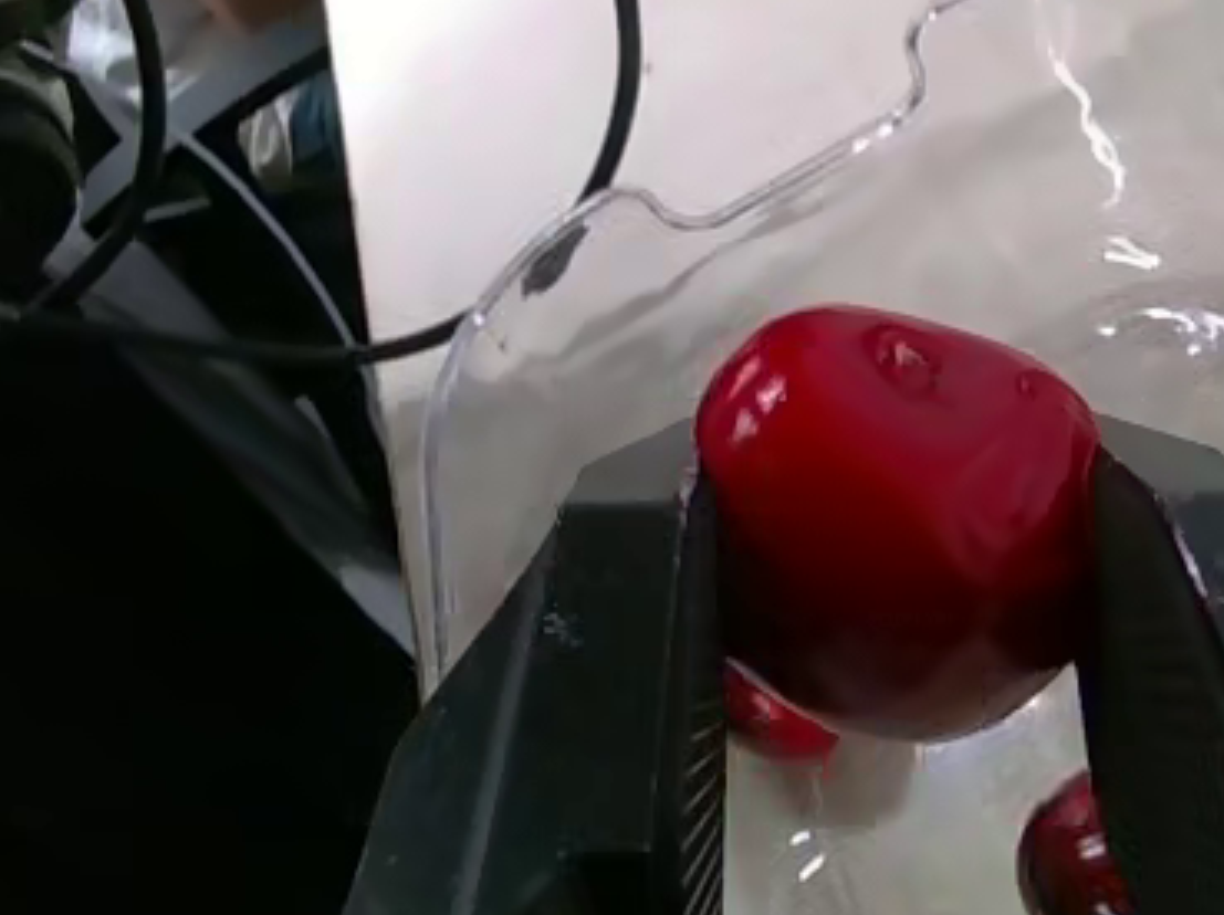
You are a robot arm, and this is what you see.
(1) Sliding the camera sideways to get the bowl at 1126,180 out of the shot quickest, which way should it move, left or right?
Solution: left
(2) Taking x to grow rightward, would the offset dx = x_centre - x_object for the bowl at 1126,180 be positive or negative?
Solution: negative
